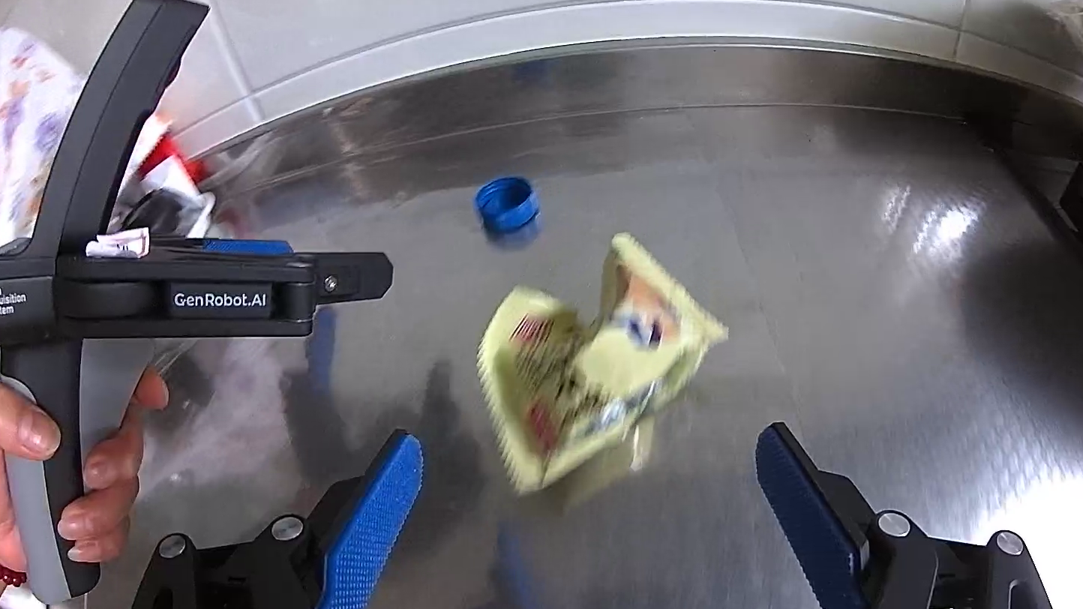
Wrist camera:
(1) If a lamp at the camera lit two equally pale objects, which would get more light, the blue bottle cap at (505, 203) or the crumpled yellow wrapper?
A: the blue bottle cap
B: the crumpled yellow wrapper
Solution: B: the crumpled yellow wrapper
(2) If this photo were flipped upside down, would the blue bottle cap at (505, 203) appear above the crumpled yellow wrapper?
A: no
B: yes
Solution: A: no
